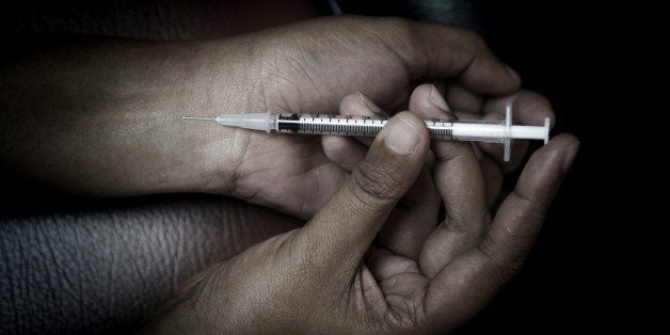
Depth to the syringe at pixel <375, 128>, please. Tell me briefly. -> The distance from the camera to the syringe at pixel <375, 128> is 24.1 cm.
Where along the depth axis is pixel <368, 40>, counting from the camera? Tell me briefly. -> The depth of pixel <368, 40> is 27.1 cm.
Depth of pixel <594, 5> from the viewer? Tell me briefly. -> The camera is separated from pixel <594, 5> by 28.9 cm.
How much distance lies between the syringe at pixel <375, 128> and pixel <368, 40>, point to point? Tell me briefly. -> The distance of the syringe at pixel <375, 128> from pixel <368, 40> is about 4.6 cm.
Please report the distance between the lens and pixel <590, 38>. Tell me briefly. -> Looking through the camera, pixel <590, 38> is about 29.6 cm away.
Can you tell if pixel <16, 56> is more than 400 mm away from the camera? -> no
